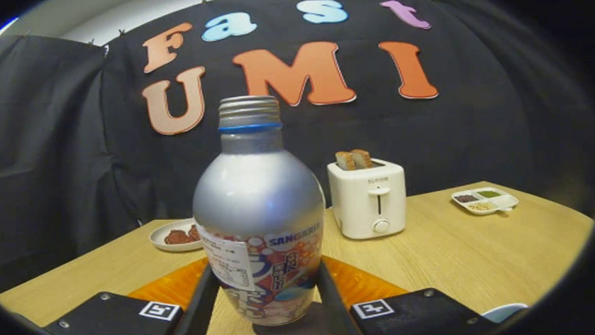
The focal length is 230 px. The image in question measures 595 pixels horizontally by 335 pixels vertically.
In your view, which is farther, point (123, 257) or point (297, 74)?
point (297, 74)

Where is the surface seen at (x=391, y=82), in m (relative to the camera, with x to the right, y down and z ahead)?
(0.333, -0.330, 0.702)

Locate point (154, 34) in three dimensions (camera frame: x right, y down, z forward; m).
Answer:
(-0.683, -0.808, 0.827)

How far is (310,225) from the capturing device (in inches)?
3.83

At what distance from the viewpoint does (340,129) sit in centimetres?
76.0

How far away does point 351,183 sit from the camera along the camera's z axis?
411mm

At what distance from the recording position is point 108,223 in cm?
87.1

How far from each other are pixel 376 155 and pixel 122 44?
1.473 meters

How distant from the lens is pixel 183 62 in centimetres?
82.6

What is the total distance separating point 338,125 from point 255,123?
70.2 cm

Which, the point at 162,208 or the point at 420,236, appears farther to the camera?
the point at 162,208

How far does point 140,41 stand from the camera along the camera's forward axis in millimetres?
846

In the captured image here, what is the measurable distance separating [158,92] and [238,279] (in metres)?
1.084

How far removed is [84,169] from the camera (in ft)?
2.590

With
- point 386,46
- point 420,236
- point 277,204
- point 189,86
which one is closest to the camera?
point 277,204

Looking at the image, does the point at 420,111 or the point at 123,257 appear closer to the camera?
the point at 123,257

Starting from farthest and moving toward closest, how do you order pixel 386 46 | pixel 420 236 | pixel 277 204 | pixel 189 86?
1. pixel 189 86
2. pixel 386 46
3. pixel 420 236
4. pixel 277 204

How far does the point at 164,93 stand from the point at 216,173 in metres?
1.024

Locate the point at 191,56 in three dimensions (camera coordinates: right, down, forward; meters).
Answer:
(-0.426, -0.558, 0.814)

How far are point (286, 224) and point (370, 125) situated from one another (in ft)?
2.366

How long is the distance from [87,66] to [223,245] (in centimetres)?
150.0

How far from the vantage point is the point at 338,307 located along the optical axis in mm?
80

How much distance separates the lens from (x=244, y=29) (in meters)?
0.752
